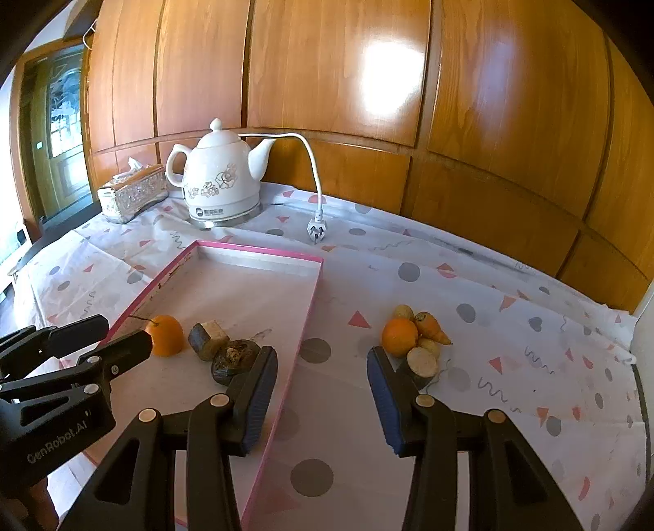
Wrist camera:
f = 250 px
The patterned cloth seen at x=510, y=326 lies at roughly 0.280 metres from the camera.
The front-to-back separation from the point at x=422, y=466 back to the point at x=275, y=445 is 0.112 metres.
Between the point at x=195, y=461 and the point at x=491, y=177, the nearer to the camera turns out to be the point at x=195, y=461.
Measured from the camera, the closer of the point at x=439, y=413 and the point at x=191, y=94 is the point at x=439, y=413.
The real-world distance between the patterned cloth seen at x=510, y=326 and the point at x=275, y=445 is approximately 0.334 metres.
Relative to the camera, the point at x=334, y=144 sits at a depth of 0.429 metres.
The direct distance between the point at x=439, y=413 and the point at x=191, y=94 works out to 0.763 metres.
